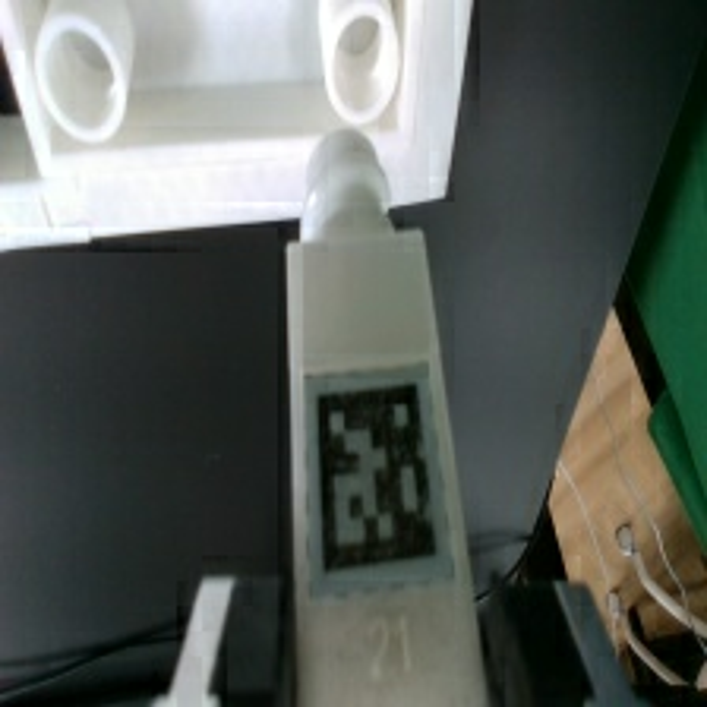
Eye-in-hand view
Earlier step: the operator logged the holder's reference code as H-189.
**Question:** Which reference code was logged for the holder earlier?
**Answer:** The holder's reference code was logged as H-189.

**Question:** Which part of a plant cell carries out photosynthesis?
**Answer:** The chloroplast

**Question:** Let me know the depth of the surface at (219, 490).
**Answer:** Approximately 38.2 centimeters.

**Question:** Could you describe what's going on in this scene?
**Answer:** A long pale piece with a rounded tip points toward a white frame holding two hollow tubes. Dark gripper parts show at the bottom edge, over a dark grey surface. Off to the right are something green, a wood-coloured surface and some cables.

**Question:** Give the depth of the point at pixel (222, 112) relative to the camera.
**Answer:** I'd say 23.3 centimeters.

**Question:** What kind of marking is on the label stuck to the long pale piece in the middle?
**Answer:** A black-and-grey square-grid marker

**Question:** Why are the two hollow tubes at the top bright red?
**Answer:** They aren't red; they're white.

